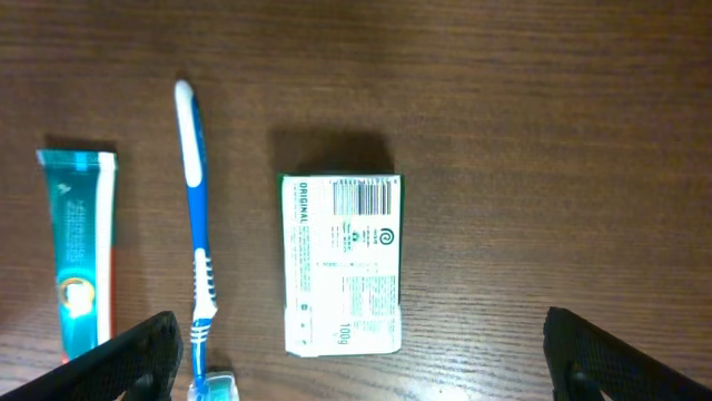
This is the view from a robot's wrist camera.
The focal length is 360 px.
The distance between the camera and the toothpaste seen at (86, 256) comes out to 175mm.
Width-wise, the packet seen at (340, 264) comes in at 53mm.
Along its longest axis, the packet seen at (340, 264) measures 85mm.
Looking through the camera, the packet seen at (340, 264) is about 165mm away.
